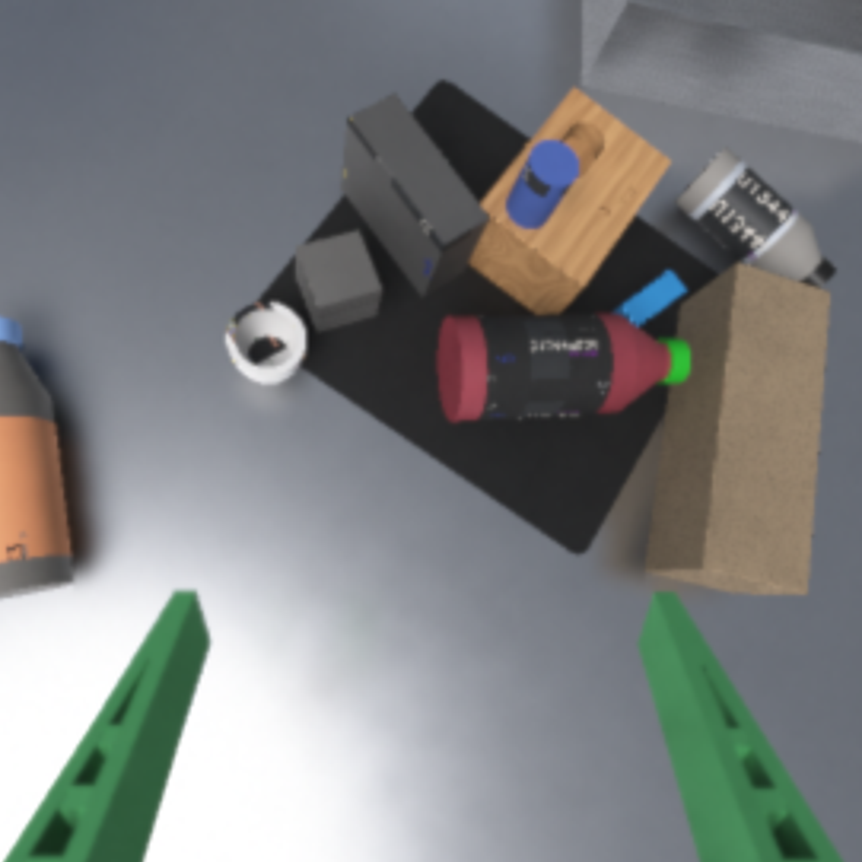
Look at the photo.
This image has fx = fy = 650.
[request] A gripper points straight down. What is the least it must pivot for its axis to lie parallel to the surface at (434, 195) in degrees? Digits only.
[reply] 89
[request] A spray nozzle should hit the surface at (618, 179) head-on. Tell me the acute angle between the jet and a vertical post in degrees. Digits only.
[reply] 2
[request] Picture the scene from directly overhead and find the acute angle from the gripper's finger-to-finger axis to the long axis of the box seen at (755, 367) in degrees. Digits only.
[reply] 78
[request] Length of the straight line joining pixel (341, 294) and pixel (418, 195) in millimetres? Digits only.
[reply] 73
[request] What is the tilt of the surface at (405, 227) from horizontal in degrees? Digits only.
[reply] 89
